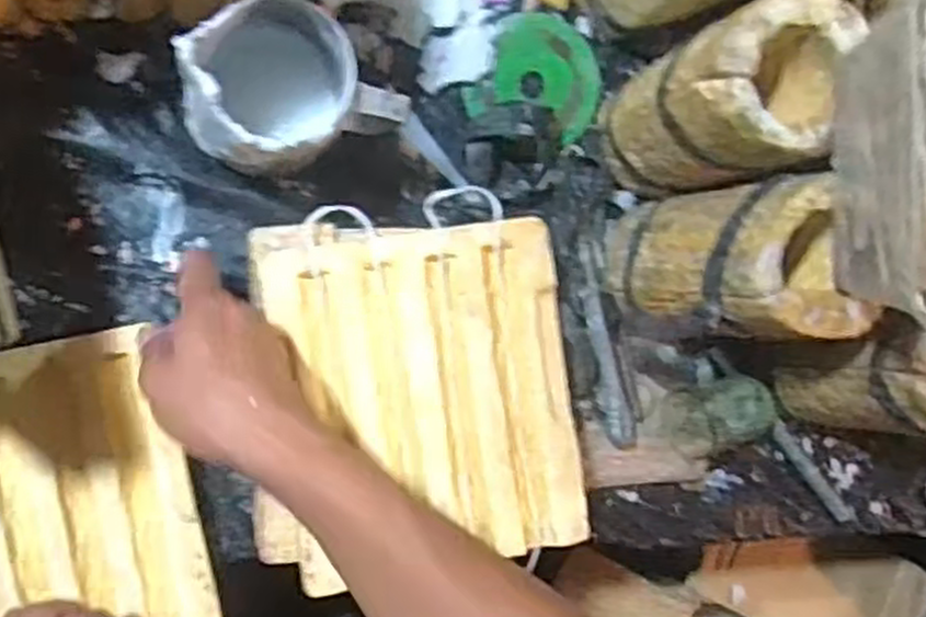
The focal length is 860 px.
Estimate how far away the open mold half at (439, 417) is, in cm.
54.0
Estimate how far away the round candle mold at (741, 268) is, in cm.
53.7
